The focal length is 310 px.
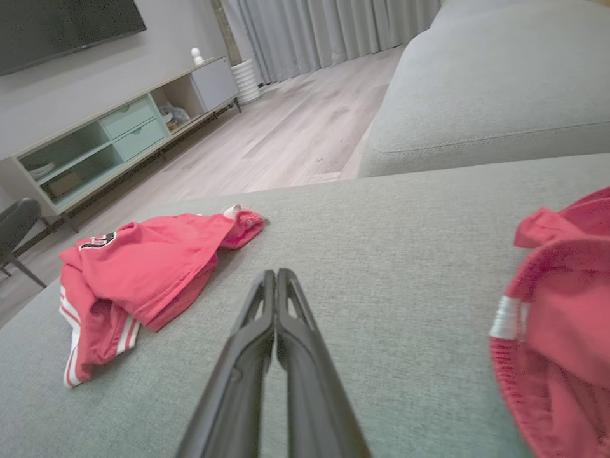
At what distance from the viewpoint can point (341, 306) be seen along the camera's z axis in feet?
0.74

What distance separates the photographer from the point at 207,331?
0.24m

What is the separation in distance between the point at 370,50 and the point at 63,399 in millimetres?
3727

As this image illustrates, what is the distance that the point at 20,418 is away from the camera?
0.23m

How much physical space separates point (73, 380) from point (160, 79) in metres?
2.93

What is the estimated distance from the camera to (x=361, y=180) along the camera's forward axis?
40.5cm

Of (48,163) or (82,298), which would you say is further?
(48,163)

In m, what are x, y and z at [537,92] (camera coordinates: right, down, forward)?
(0.342, -0.201, 0.504)

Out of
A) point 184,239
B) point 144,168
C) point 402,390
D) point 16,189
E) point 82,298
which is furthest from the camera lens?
point 144,168

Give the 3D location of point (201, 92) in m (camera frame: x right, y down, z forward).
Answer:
(-0.838, -1.097, 2.532)

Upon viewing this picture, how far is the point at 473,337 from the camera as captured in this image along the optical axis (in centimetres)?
18.2

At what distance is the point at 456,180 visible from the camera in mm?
333

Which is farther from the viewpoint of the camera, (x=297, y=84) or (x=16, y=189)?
(x=297, y=84)

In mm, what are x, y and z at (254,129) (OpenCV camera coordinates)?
(-370, -720, 2311)

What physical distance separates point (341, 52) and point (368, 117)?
204.9 cm

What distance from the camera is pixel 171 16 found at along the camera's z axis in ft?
8.86

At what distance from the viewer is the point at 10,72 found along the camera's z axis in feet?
5.38

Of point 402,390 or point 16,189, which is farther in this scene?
point 16,189

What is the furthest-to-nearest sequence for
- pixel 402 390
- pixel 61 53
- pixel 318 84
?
pixel 318 84 > pixel 61 53 > pixel 402 390

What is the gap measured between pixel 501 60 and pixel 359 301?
2.118ft

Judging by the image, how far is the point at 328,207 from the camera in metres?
0.36

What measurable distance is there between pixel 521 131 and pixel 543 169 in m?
0.20

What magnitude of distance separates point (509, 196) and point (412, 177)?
0.11 metres
